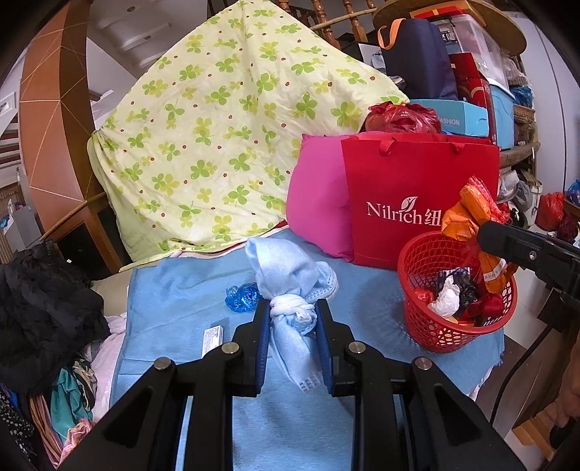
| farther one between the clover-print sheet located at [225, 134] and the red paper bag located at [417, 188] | the clover-print sheet |
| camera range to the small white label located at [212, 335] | 468 millimetres |
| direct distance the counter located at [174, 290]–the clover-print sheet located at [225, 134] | 754 millimetres |
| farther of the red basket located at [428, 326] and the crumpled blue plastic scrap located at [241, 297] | the crumpled blue plastic scrap |
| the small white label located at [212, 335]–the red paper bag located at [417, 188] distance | 536 millimetres |
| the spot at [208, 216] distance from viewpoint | 962 millimetres |
